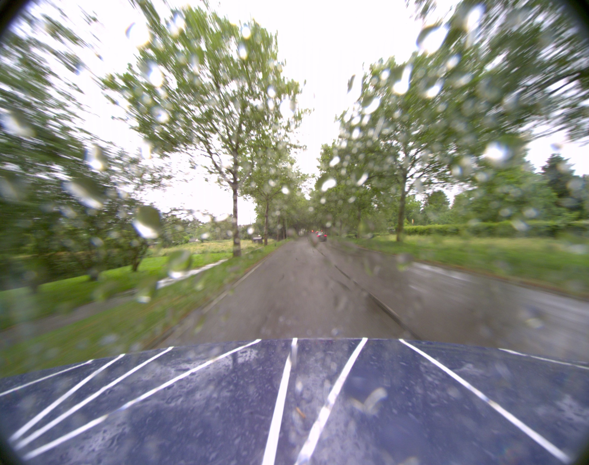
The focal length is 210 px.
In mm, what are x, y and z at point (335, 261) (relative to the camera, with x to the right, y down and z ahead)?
(2276, 1526, 11697)

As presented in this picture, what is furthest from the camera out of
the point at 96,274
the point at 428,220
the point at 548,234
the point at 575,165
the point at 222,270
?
the point at 428,220

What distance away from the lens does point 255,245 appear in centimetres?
4674

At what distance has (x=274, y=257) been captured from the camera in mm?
14700

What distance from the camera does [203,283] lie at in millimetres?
6641

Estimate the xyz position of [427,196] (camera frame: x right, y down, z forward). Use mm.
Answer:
(13451, -3887, 21078)

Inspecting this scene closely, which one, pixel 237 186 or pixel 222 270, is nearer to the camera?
pixel 222 270

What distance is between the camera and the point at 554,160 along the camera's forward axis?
37.6 metres

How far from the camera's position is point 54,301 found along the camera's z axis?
34.5 ft

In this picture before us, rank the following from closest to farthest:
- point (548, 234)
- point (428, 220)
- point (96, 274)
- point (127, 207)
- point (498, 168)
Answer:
point (127, 207) < point (96, 274) < point (498, 168) < point (548, 234) < point (428, 220)

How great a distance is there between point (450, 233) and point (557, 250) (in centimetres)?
1628

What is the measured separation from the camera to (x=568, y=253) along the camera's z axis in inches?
576

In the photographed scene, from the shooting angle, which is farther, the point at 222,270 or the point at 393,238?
the point at 393,238

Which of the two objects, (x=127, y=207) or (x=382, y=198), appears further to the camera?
(x=382, y=198)

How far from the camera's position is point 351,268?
30.6 ft

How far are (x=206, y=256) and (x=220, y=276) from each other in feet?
76.8

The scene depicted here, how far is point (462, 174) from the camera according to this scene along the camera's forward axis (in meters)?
13.7

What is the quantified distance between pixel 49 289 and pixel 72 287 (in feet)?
3.46

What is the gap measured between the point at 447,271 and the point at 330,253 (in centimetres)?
887

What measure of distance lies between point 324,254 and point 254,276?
8.41 metres

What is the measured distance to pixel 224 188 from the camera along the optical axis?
18.2 meters

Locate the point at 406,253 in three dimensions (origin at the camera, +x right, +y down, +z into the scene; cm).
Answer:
(649, 111, 1212)

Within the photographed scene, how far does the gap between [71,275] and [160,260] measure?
930cm
